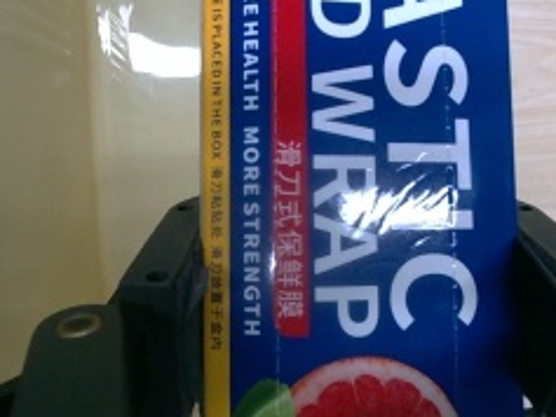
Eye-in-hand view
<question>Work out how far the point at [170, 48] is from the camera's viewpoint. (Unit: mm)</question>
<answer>About 300 mm</answer>
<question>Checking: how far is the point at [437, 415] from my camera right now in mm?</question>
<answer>About 82 mm</answer>
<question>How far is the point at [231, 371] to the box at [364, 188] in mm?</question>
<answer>About 37 mm</answer>
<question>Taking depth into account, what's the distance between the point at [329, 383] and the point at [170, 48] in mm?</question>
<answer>About 261 mm</answer>
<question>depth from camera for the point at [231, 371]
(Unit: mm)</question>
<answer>About 81 mm</answer>
